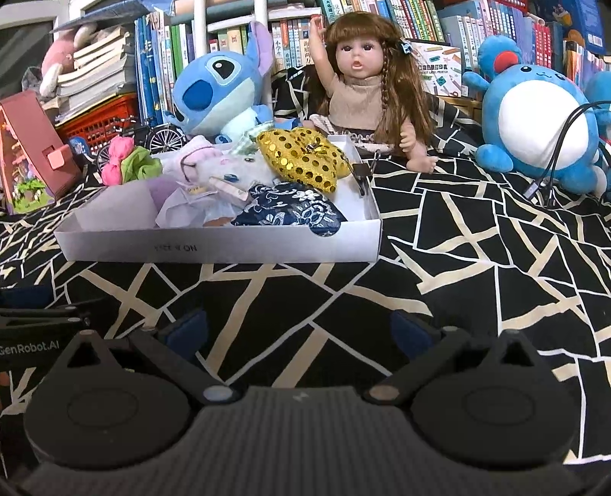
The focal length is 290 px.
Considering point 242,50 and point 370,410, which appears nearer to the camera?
point 370,410

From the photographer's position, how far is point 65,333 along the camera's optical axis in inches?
4.18

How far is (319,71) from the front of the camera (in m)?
0.356

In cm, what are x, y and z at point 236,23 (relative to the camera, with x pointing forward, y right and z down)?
(37.8, -11.4, -38.8)

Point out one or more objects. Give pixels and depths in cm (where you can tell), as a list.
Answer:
- round blue plush [535, 111]
- dark blue floral pouch [294, 214]: 19.6 cm
- long-haired doll [363, 80]: 33.7 cm
- gold sequinned bow [306, 158]: 23.5 cm

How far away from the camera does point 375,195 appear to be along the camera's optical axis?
287 millimetres

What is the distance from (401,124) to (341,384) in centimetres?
34.1

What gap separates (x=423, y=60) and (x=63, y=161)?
68.1cm

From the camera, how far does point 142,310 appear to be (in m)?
0.172

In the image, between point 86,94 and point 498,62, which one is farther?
point 86,94

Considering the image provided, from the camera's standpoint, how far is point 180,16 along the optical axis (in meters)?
0.363

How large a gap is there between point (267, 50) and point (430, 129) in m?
0.270

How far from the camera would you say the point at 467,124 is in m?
0.394

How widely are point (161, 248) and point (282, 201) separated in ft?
0.333

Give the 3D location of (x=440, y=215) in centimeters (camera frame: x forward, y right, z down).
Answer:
(24.7, 13.2, -2.8)

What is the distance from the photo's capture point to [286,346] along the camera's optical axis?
149mm

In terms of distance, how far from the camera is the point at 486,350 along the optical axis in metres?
0.073

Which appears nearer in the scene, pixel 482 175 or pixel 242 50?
pixel 482 175
